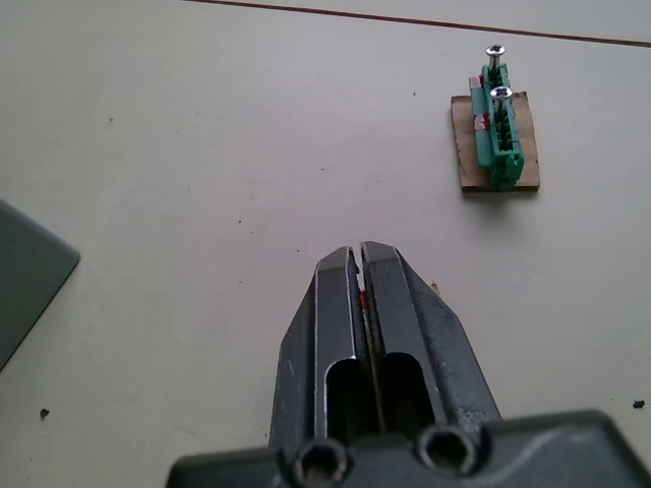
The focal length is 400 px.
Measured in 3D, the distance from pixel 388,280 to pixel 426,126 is 3.9 inches.
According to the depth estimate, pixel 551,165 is 5.5 inches from the camera.
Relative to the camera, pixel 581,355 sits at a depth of 4.4 inches.
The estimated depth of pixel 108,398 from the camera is 5.2 inches.
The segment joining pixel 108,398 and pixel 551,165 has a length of 6.8 inches.
